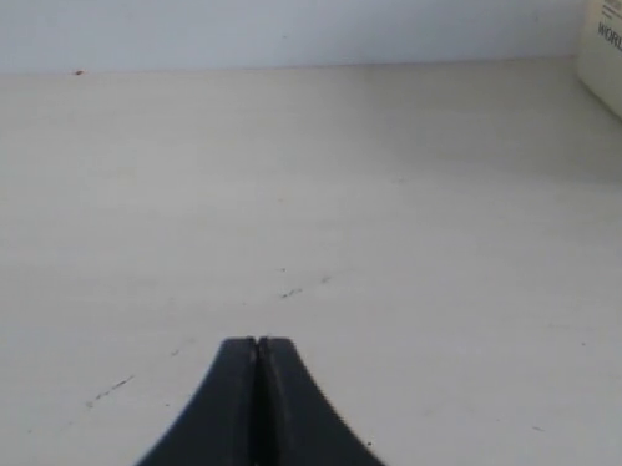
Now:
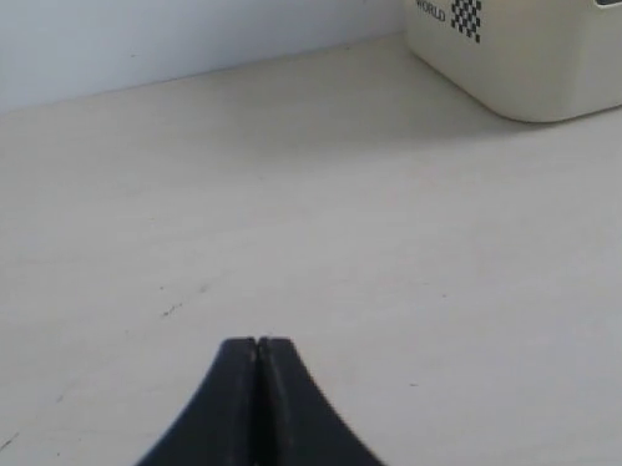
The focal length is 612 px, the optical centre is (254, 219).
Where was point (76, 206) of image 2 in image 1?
[210, 173]
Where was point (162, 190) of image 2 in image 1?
[295, 174]
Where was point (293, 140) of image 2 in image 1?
[436, 149]
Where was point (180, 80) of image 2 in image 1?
[326, 68]
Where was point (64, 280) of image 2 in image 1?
[190, 242]
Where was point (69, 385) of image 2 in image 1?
[184, 343]
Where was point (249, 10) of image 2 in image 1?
[413, 9]
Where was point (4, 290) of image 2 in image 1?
[135, 239]
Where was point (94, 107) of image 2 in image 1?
[238, 81]
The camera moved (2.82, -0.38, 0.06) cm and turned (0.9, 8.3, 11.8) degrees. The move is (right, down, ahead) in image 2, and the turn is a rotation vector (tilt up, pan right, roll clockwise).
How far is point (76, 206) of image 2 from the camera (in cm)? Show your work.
In image 1: (210, 173)
Lens distortion: small
Without the rotation = (210, 173) rotated by (-0.9, -8.3, -11.8) degrees = (112, 201)
Shift in x = 112 - 76 = 36 px
Pixels from centre = 112 - 254 = -142 px
Depth = (focal length × move right - pixels from centre × move ahead) / shift = (612 × 2.82 - (-142) × 0.06) / 36 = (1725.84 - (-8.52)) / 36 = 1734.36 / 36 = 48.2 cm
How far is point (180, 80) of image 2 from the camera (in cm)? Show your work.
In image 1: (326, 68)
Lens distortion: small
Without the rotation = (326, 68) rotated by (-0.9, -8.3, -11.8) degrees = (206, 76)
Shift in x = 206 - 180 = 26 px
Pixels from centre = 206 - 254 = -48 px
Depth = (focal length × move right - pixels from centre × move ahead) / shift = (612 × 2.82 - (-48) × 0.06) / 26 = (1725.84 - (-2.88)) / 26 = 1728.72 / 26 = 66.5 cm
